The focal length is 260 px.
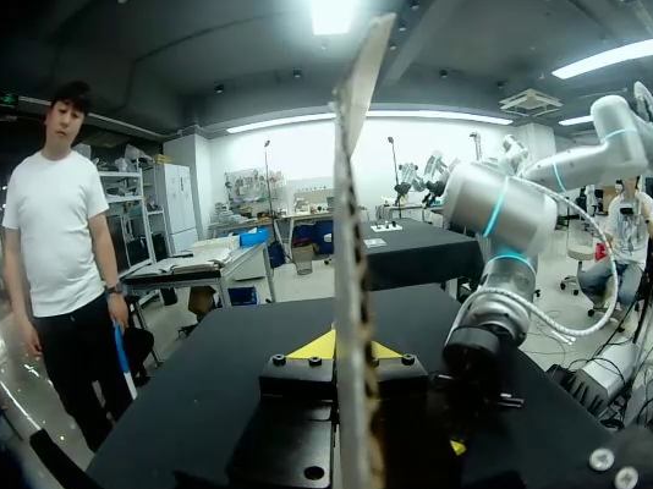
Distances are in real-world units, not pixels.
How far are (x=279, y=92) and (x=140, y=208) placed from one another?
3002 mm

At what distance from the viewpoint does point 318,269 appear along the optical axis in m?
3.72

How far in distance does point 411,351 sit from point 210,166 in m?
5.09

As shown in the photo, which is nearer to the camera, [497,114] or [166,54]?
[166,54]

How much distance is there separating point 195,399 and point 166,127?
15.146ft

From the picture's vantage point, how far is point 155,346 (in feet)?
5.88

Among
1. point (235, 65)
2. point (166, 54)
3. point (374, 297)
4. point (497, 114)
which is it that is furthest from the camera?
point (497, 114)

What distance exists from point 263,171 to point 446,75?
398.1cm

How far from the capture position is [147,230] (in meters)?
2.76

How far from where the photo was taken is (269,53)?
9.731ft

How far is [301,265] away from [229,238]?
6.311 ft

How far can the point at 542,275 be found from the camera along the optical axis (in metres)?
2.10

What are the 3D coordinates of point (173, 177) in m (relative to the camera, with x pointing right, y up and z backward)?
(-2.344, 0.996, -3.322)

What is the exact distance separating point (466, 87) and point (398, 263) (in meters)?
4.85

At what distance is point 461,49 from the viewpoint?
9.125 feet

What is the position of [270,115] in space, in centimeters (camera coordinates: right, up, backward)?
(-100.3, 225.2, -404.7)

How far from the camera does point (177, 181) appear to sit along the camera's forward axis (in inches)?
136.85

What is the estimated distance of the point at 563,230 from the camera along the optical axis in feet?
11.90

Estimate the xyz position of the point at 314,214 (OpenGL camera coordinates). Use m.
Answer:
(-0.198, 0.506, -4.349)

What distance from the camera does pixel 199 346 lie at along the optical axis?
51.8 cm

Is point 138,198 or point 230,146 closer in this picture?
point 138,198

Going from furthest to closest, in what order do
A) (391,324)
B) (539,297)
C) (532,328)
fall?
(539,297)
(532,328)
(391,324)

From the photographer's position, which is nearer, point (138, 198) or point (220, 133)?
point (138, 198)
